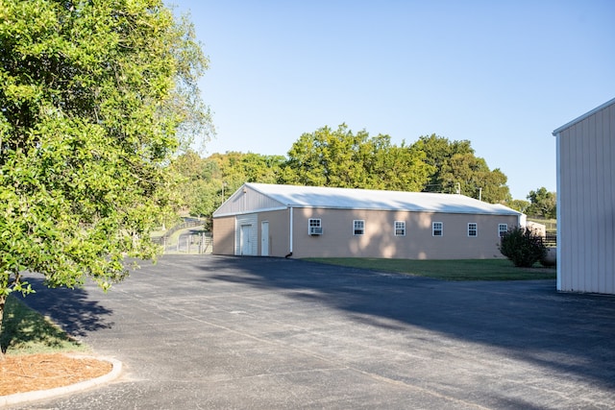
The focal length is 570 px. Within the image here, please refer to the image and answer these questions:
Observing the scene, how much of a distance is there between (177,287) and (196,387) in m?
11.8

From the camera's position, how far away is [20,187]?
606 centimetres

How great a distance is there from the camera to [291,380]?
6.70m

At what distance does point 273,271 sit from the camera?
2384 cm

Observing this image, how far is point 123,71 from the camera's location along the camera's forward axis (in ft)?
25.2

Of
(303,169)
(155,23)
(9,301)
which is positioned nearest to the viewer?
(155,23)

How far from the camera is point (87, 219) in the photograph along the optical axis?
6898mm

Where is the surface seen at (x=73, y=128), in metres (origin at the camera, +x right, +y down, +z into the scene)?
(-2.61, -0.86, 6.35)

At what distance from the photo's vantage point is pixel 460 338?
9.45m

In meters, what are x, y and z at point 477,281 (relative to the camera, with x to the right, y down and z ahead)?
(6.02, 2.73, 20.22)

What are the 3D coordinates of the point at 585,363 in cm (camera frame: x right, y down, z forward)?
(372, 212, 761)

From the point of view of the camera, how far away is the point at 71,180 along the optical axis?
6.41 metres

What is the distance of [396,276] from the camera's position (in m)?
22.0

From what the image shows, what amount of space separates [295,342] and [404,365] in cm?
221

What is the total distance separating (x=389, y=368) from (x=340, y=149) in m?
55.8

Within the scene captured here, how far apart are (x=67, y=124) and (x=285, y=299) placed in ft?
30.8

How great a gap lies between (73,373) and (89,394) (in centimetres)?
82

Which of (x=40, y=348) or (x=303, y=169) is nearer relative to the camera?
(x=40, y=348)

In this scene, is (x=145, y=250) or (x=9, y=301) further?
(x=9, y=301)

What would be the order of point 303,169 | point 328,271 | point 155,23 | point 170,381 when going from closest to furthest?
1. point 170,381
2. point 155,23
3. point 328,271
4. point 303,169

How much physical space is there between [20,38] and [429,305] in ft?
33.9

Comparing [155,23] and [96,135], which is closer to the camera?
[96,135]

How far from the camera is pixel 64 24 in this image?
682 cm
